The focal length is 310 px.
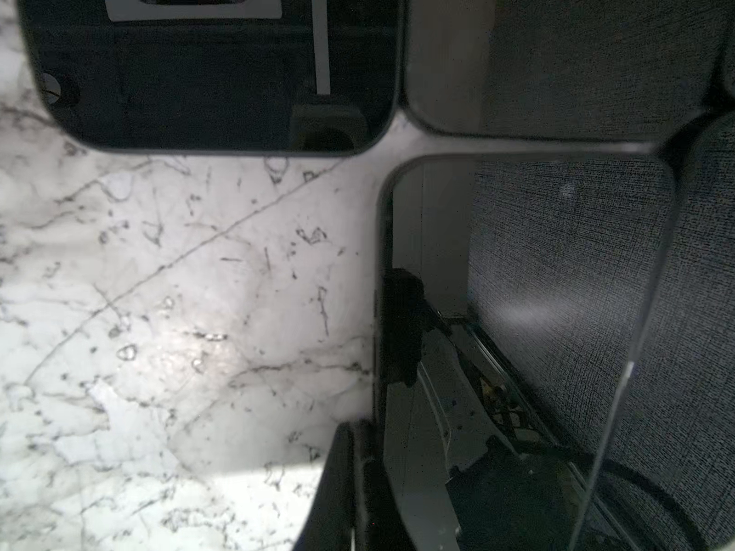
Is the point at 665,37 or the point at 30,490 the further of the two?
the point at 30,490

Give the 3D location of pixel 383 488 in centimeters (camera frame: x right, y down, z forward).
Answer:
(0.3, 4.3, 6.8)

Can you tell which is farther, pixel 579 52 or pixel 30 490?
pixel 30 490

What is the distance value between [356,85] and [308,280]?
44 mm

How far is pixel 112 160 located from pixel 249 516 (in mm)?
106

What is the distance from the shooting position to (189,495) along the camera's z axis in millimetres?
96

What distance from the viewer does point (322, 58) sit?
2.34 inches

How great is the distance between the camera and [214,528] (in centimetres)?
10.1

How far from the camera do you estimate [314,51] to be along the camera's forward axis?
0.059m

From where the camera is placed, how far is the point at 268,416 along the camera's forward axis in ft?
0.299

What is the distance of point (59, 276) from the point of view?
7.1cm

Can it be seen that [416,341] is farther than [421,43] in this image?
Yes

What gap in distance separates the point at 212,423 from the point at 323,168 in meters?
0.075

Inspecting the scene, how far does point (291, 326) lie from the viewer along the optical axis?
8.4 centimetres

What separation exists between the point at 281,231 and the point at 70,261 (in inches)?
2.00

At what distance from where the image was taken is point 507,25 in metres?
0.062

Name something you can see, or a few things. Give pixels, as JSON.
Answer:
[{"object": "dark phone", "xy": [519, 334]}]

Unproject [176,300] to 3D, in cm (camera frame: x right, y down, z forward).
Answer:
(-4.9, 0.6, 7.7)
